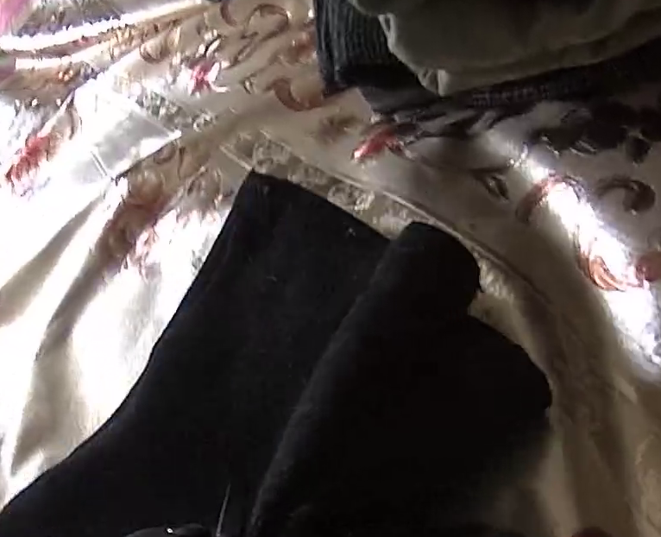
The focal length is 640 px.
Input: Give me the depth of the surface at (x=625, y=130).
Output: 0.151 metres
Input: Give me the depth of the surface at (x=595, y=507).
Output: 0.103 metres
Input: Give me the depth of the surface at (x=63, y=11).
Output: 0.531 metres
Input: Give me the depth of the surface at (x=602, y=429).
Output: 0.111 metres
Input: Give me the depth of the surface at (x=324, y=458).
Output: 0.103 metres
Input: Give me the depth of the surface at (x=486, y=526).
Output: 0.105 metres
